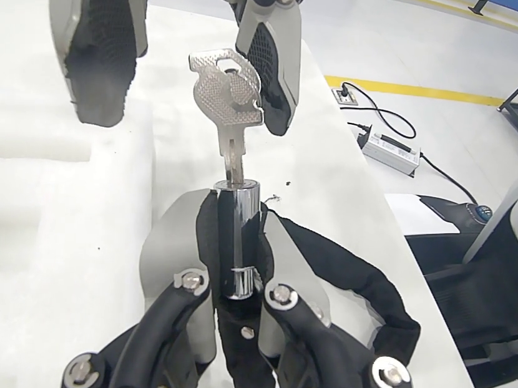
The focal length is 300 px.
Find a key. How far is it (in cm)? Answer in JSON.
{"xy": [229, 98], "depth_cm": 10.1}
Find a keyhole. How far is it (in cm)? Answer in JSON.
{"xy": [236, 188], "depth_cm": 11.0}
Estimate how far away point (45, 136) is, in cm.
24.6
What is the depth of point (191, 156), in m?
0.320
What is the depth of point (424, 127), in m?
1.598
